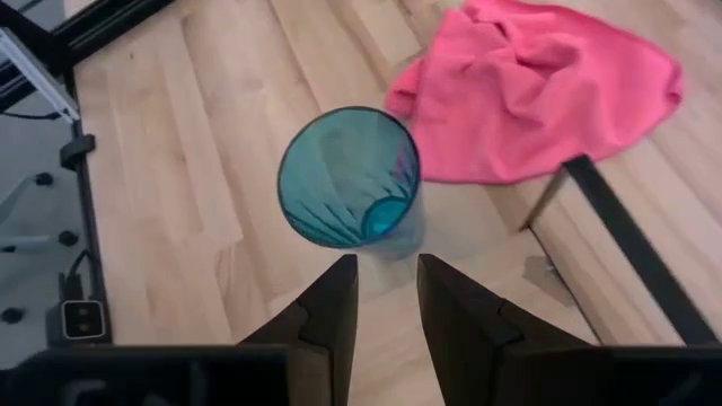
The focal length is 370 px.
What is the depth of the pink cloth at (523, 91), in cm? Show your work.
True size: about 25.8 cm
Endpoints: (389, 91), (680, 91)
Size in pixels = 680 - 389 = 291 px
Depth = focal length * true size / size in pixels = 370 * 25.8 / 291 = 32.8 cm
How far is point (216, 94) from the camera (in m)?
0.481
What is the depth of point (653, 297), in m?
0.143
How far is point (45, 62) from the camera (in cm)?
56.1
